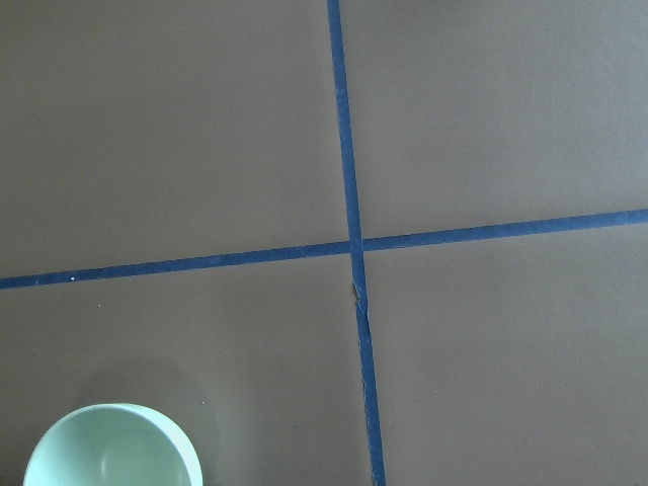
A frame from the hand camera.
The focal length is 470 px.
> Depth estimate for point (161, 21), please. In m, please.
0.421
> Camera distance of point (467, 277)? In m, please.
0.366
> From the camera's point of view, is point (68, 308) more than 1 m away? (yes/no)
no
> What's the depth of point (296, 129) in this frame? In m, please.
0.395
